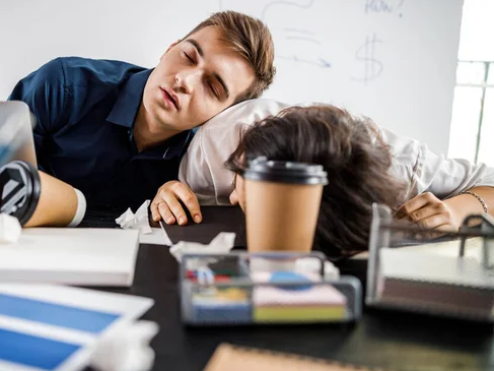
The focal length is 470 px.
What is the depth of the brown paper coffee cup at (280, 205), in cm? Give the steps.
Edges: (283, 161), (283, 251)
True size ~ 9.2 cm
Size in pixels = 251 - 161 = 90 px
Distance from the camera = focal length * true size / size in pixels = 470 * 9.2 / 90 = 48.0 cm
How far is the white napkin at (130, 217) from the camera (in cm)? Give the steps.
Edges: (115, 220), (149, 219)
True size ~ 5.4 cm
Size in pixels = sqrt((149 - 115)**2 + (220 - 219)**2) = 34 px
Distance from the camera = focal length * true size / size in pixels = 470 * 5.4 / 34 = 74.6 cm
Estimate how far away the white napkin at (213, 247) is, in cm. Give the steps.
Edges: (170, 252), (235, 240)
True size ~ 7.9 cm
Size in pixels = sqrt((235 - 170)**2 + (252 - 240)**2) = 66 px
Distance from the camera = focal length * true size / size in pixels = 470 * 7.9 / 66 = 56.3 cm
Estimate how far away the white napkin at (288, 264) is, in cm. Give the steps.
Edges: (250, 264), (338, 269)
True size ~ 8.4 cm
Size in pixels = sqrt((338 - 250)**2 + (269 - 264)**2) = 88 px
Distance from the camera = focal length * true size / size in pixels = 470 * 8.4 / 88 = 44.9 cm
